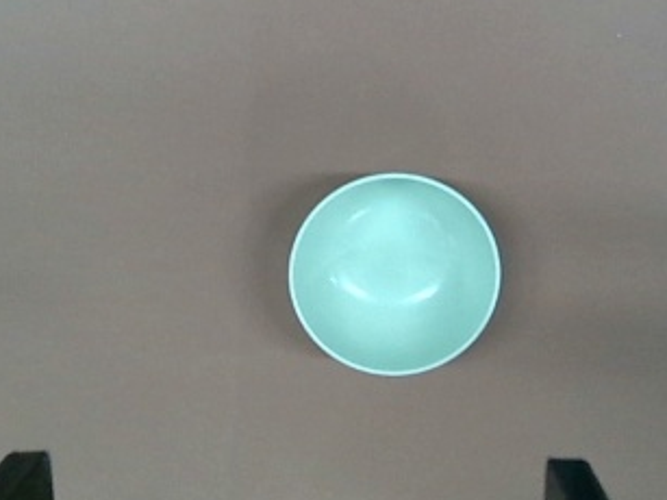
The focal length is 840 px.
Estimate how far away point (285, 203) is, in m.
0.579
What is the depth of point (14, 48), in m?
0.559
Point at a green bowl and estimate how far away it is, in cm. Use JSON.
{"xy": [392, 264], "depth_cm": 58.4}
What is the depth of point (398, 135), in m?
0.570
